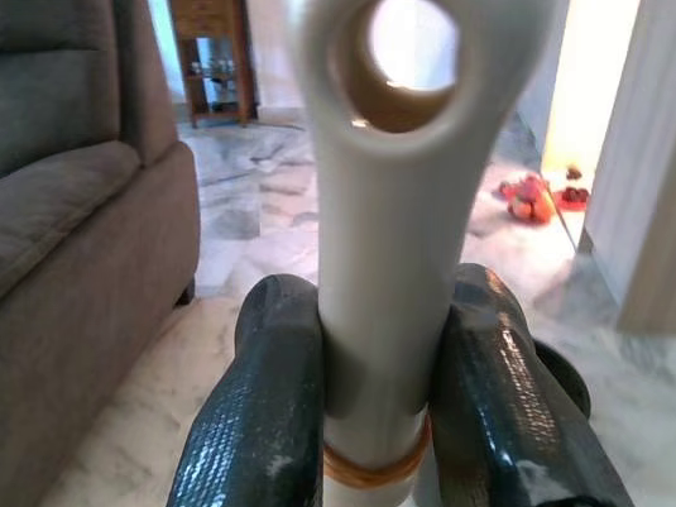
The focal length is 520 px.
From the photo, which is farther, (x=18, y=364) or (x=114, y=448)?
(x=114, y=448)

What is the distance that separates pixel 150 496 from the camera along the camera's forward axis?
3.016ft

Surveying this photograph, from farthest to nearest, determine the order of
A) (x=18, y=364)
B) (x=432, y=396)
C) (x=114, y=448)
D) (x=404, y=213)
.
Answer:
1. (x=114, y=448)
2. (x=18, y=364)
3. (x=432, y=396)
4. (x=404, y=213)

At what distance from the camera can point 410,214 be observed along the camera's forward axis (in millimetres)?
64

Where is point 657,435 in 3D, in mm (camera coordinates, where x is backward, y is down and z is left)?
(-973, 348, -612)

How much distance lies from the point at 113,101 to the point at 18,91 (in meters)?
0.154

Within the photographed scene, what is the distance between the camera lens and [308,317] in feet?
0.270

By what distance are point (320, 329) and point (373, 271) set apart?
0.060ft

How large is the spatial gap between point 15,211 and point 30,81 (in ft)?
0.834

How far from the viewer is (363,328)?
76mm

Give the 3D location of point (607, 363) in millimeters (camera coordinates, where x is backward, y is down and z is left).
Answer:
(-1147, 246, -603)

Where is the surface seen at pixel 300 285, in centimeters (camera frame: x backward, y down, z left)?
(-9.4, 0.6, 0.7)

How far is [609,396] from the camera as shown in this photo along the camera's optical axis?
1.063 m

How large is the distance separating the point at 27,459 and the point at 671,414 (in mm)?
1173

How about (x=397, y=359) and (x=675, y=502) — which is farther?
(x=675, y=502)

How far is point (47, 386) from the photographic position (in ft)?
2.705

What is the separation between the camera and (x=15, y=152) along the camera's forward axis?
93.3 centimetres

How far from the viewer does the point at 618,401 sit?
3.448ft

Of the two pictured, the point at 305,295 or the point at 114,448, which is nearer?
the point at 305,295

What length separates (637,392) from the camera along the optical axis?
1.067 m

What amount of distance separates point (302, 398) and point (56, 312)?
2.938 ft

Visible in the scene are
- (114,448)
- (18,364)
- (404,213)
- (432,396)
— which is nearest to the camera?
(404,213)

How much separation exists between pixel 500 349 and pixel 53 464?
0.985m
